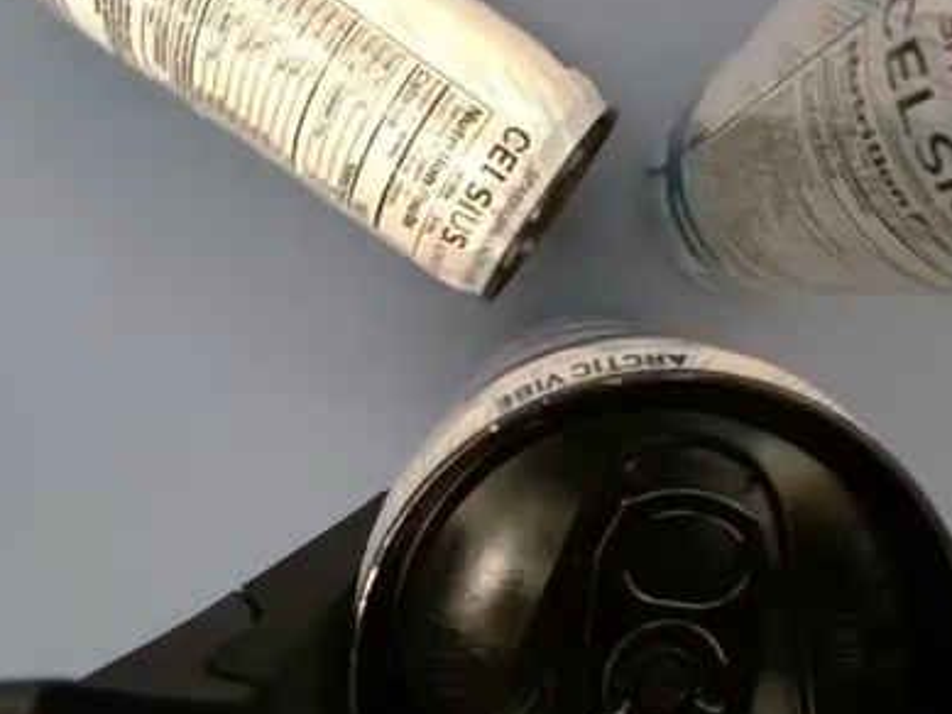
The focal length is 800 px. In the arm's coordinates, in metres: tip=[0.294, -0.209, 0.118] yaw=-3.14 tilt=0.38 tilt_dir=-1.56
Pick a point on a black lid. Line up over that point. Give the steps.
Black lid: pixel (659, 639)
Going straight down, the gripper lands at: (623, 530)
Offset right in the image ≈ 0.000 m
Offset up in the image ≈ -0.005 m
Image right, in the arm's axes = (cos(yaw), sin(yaw)) = (cos(-3.14), sin(-3.14)) = (-1.000, -0.002)
Image up, in the arm's axes = (-sin(yaw), cos(yaw)) = (0.002, -1.000)
Move = offset right * image right + offset up * image up = 0.000 * (-1.000, -0.002) + (-0.005) * (0.002, -1.000) = (0.000, 0.005) m
New position = tip + move = (0.294, -0.209) + (0.000, 0.005) = (0.294, -0.204) m
Length of the move = sqrt(0.000^2 + 0.005^2) = 0.005 m
Already lined up (within 0.02 m)? 0.005 < 0.02, so yes
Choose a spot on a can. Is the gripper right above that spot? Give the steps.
Can: pixel (324, 42)
Going straight down, the gripper lands at: (623, 530)
Offset right in the image ≈ -0.055 m
Offset up in the image ≈ 0.090 m
Image right, in the arm's axes = (cos(yaw), sin(yaw)) = (cos(-3.14), sin(-3.14)) = (-1.000, -0.002)
Image up, in the arm's axes = (-sin(yaw), cos(yaw)) = (0.002, -1.000)
Move = offset right * image right + offset up * image up = -0.055 * (-1.000, -0.002) + 0.090 * (0.002, -1.000) = (0.055, -0.090) m
New position = tip + move = (0.294, -0.209) + (0.055, -0.090) = (0.349, -0.299) m
Length of the move = sqrt(0.055^2 + (-0.090)^2) = 0.105 m
Lined up (within 0.02 m)? 0.105 >= 0.02, so no
